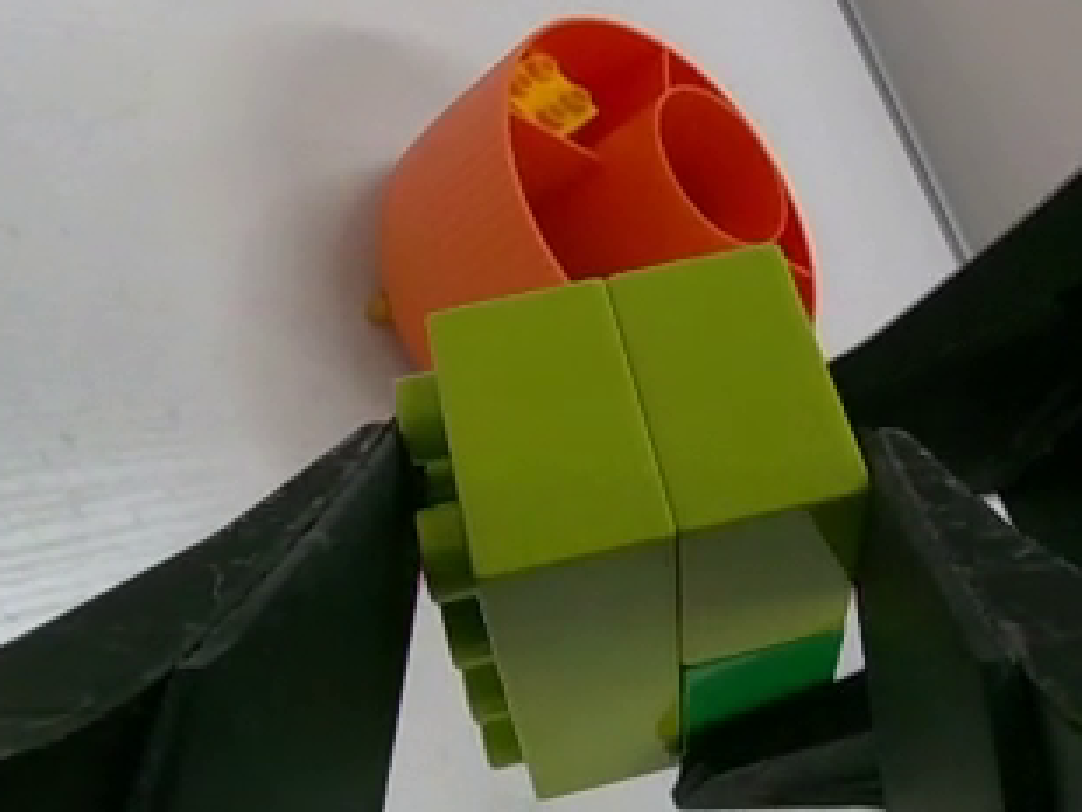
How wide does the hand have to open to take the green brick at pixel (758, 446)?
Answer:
1.9 cm
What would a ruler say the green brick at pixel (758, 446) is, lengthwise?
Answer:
4.4 cm
